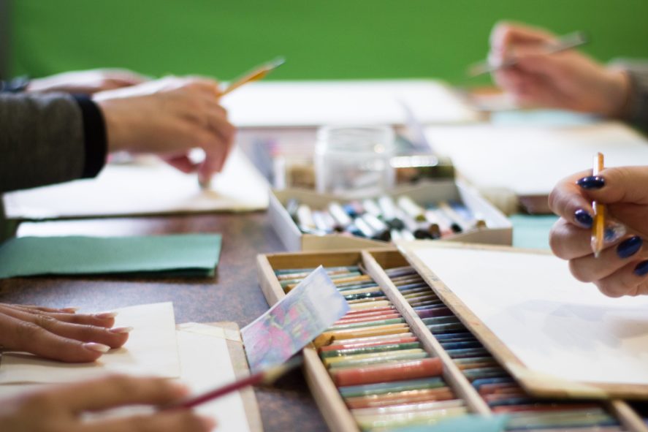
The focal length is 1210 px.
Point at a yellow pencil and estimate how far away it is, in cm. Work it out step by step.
Pixel: (242, 81)
Edge pixels: (197, 181), (277, 57)
Size in pixels = √((277 - 197)² + (181 - 57)²) = 148 px
Actual size ≈ 15.0 cm
Depth = focal length × actual size / size in pixels = 1210 × 15.0 / 148 = 122.6 cm
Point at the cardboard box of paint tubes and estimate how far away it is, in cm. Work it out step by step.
Pixel: (386, 216)
Edge pixels: (270, 218), (505, 216)
Size in pixels = √((505 - 270)² + (218 - 216)²) = 235 px
Actual size ≈ 21.2 cm
Depth = focal length × actual size / size in pixels = 1210 × 21.2 / 235 = 109.2 cm
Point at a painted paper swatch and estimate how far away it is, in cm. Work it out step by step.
Pixel: (293, 321)
Edge pixels: (247, 360), (334, 286)
Size in pixels = √((334 - 247)² + (360 - 286)²) = 114 px
Actual size ≈ 7.9 cm
Depth = focal length × actual size / size in pixels = 1210 × 7.9 / 114 = 83.9 cm
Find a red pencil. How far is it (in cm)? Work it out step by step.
Pixel: (238, 384)
Edge pixels: (163, 408), (301, 362)
Size in pixels = √((301 - 163)² + (408 - 362)²) = 145 px
Actual size ≈ 8.5 cm
Depth = focal length × actual size / size in pixels = 1210 × 8.5 / 145 = 70.9 cm
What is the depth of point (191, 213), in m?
1.172
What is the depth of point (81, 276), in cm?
99.3
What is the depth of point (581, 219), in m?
0.853
